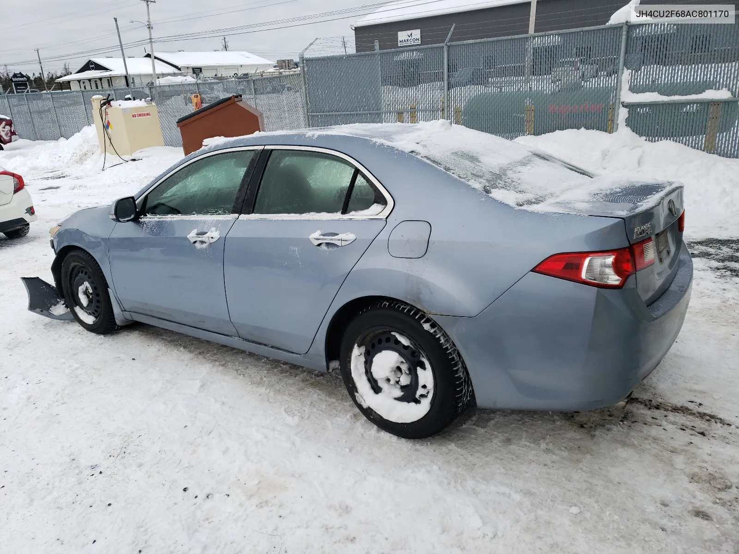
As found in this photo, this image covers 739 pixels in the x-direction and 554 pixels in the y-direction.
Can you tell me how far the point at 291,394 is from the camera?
3.40 metres

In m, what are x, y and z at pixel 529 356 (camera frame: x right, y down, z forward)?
(0.70, 0.35, 2.37)

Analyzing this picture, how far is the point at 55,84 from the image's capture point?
74.9m

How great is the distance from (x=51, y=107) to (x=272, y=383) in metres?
24.7

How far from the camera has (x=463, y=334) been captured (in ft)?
8.13

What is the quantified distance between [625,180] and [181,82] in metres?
17.7

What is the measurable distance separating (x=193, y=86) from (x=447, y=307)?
56.6 feet

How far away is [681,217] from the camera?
3.00 m

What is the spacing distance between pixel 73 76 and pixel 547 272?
254 ft

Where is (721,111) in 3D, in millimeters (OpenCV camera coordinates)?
(6074, -2867, 9289)

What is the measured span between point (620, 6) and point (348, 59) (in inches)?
941

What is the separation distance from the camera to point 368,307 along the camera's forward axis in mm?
2820

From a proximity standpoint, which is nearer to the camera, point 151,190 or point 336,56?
point 151,190

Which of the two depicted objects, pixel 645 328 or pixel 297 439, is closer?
pixel 645 328

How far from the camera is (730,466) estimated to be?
250 cm

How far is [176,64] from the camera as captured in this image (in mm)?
69375

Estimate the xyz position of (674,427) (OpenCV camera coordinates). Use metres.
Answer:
(1.59, 0.79, 2.81)

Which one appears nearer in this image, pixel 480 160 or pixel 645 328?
pixel 645 328

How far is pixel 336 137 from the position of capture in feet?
10.0

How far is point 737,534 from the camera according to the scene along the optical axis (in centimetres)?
212

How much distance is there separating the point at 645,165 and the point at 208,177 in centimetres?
817

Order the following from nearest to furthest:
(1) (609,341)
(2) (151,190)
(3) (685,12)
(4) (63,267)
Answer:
(1) (609,341) < (2) (151,190) < (4) (63,267) < (3) (685,12)

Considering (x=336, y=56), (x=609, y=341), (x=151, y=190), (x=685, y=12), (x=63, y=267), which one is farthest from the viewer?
(x=336, y=56)
